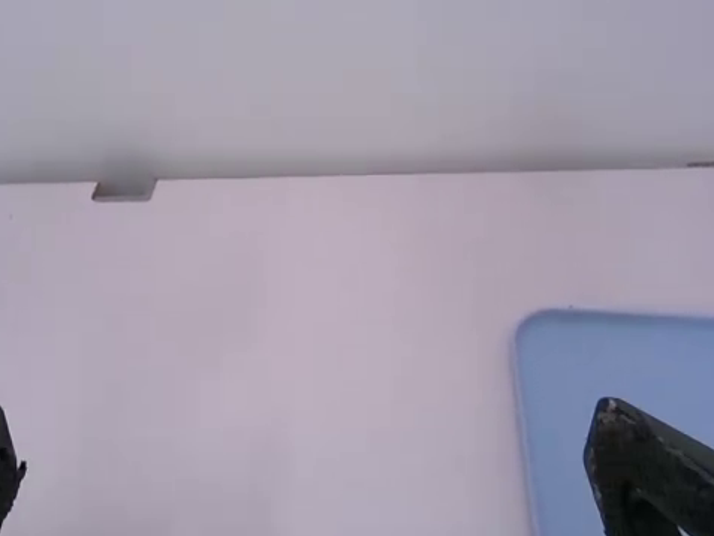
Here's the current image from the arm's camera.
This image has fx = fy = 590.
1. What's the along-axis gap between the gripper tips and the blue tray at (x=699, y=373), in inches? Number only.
9.9
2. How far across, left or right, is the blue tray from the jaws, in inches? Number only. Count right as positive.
11.0
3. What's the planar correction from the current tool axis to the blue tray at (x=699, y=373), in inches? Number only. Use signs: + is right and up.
(11.0, -8.0)
